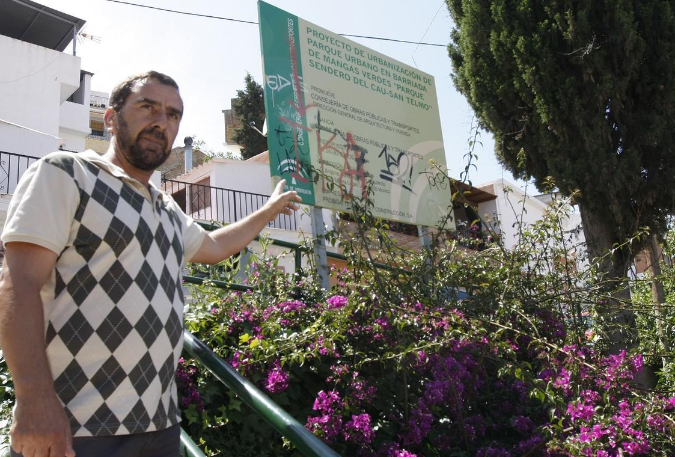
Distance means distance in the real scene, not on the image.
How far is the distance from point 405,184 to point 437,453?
363 centimetres

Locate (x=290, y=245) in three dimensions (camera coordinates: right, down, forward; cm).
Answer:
(-30, 11, 426)

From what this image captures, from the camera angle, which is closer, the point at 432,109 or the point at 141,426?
the point at 141,426

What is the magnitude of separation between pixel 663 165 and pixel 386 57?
373cm

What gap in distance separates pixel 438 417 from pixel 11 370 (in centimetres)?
190

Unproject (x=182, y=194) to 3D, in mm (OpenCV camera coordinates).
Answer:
(-5114, -1120, 22064)

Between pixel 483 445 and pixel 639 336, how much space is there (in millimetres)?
2157

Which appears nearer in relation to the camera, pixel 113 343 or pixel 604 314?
pixel 113 343

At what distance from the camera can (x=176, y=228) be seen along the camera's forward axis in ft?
7.32

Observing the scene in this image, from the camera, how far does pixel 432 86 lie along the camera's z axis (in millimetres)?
6982

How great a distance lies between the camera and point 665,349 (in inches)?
200

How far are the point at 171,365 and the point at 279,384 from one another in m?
0.83

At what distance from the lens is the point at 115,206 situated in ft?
6.35

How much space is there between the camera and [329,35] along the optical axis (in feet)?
19.5

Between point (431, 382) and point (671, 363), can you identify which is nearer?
point (431, 382)

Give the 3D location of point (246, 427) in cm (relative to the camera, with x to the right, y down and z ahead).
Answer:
(-37, 81, 273)

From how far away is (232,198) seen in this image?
19.0 m

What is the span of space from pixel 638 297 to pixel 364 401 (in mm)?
4627

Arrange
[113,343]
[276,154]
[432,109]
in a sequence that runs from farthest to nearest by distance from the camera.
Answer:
[432,109]
[276,154]
[113,343]

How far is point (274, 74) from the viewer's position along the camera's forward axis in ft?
17.5

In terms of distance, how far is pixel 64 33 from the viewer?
24.5 metres

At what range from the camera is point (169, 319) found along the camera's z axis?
6.52 ft

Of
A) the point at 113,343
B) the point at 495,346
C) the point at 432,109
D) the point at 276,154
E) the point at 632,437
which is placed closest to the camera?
the point at 113,343
